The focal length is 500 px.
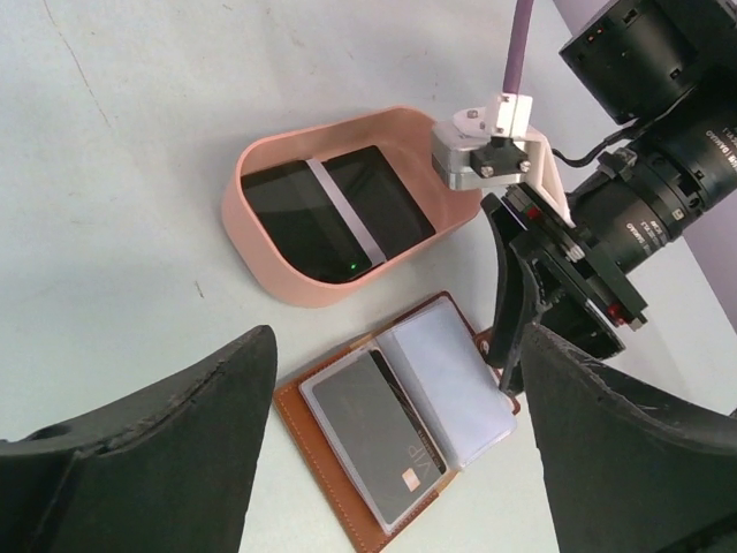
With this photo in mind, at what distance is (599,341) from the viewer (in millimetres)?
282

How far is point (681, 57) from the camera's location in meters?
0.223

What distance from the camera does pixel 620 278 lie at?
0.253m

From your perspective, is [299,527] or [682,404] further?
[299,527]

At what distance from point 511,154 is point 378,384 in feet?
0.500

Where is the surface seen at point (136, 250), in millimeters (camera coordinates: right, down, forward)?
(-123, -14, 272)

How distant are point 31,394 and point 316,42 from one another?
331mm

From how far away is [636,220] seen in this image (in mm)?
248

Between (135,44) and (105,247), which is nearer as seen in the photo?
(105,247)

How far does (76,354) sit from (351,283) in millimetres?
138

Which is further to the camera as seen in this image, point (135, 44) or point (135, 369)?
point (135, 44)

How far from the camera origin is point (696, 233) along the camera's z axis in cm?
67.8

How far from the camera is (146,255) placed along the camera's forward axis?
0.900ft

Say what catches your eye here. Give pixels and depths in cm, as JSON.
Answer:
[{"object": "dark grey credit card", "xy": [373, 432], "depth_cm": 28.2}, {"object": "pink tray", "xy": [259, 247], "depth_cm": 27.3}]

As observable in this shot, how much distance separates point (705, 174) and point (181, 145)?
0.971 feet

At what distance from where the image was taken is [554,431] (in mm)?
114

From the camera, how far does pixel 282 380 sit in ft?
0.922

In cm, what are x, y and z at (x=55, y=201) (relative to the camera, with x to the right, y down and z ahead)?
(-16.0, -3.9, 26.4)
